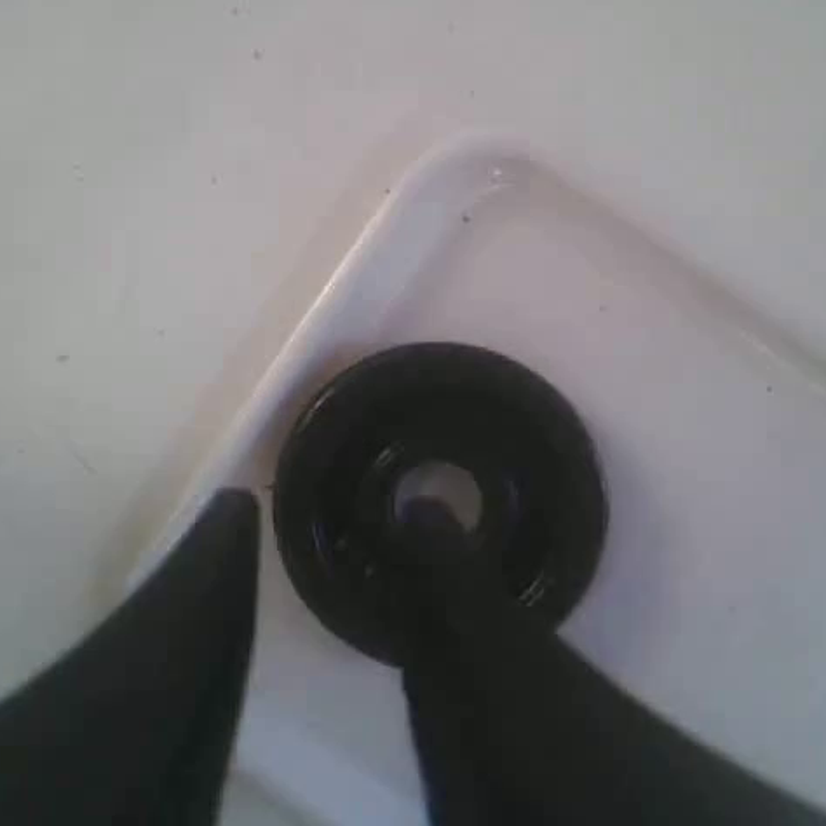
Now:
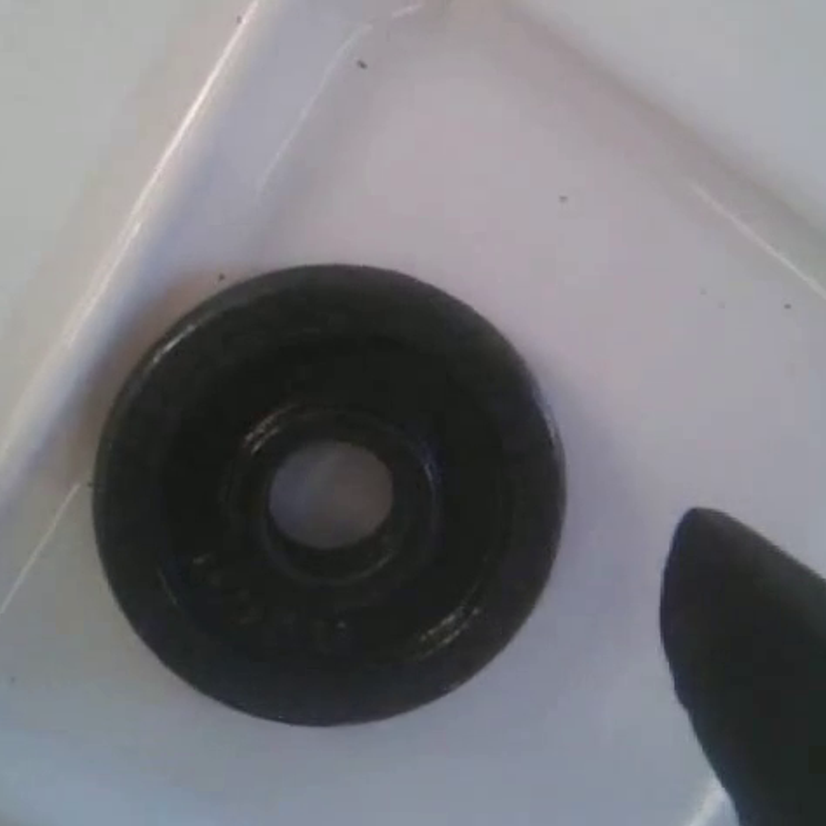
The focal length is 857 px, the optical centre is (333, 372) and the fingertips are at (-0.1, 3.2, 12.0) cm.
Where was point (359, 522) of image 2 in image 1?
[458, 521]
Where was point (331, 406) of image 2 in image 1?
[441, 437]
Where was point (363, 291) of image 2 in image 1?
[467, 359]
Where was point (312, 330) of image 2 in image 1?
[431, 383]
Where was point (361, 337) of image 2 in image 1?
[465, 389]
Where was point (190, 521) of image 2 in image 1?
[340, 511]
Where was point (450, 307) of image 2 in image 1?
[528, 376]
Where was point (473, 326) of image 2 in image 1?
[544, 389]
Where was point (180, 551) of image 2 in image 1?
[329, 536]
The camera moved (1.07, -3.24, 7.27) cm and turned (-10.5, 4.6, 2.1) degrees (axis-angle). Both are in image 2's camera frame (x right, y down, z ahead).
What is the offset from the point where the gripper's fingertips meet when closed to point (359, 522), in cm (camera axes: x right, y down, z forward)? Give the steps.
In image 1: (458, 521)
Lens distortion: small
Without the rotation = (458, 521) rotated by (10.5, -4.6, -2.1) degrees = (389, 359)
Shift in y = 359 - 522 = -163 px
Pixels from centre = 359 - 372 = -13 px
Depth = (focal length * move down - pixels from centre * move ahead) / shift = (857 * (-3.24) - (-13) * 7.27) / (-163) = (-2776.68 - (-94.51)) / (-163) = -2682.17 / (-163) = 16.5 cm
Right of the camera = (x - centre x) * depth / focal length = (359 - 333) * 16.5 / 857 = 0.5 cm
Down from the camera = (y - centre y) * depth / focal length = (522 - 372) * 16.5 / 857 = 2.9 cm
From the fingertips = (right, down, depth) - fingertips = (0.5, 2.9, 16.5) - (-0.1, 3.2, 12.0) = (0.6, -0.3, 4.5) cm
If I closed now, would that point be between the fingertips? no
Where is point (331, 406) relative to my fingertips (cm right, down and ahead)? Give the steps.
In image 1: (441, 437)
Lens distortion: small
Without the rotation = (441, 437) rotated by (10.5, -4.6, -2.1) degrees = (371, 277)
Shift in y = 277 - 406 = -129 px
Pixels from centre = 277 - 372 = -95 px
Depth = (focal length * move down - pixels from centre * move ahead) / shift = (857 * (-3.24) - (-95) * 7.27) / (-129) = (-2776.68 - (-690.65)) / (-129) = -2086.03 / (-129) = 16.2 cm
Right of the camera = (x - centre x) * depth / focal length = (331 - 333) * 16.2 / 857 = 0.0 cm
Down from the camera = (y - centre y) * depth / focal length = (406 - 372) * 16.2 / 857 = 0.6 cm
From the fingertips = (right, down, depth) - fingertips = (0.0, 0.6, 16.2) - (-0.1, 3.2, 12.0) = (0.1, -2.6, 4.2) cm
If I closed now, would that point be between the fingertips? no
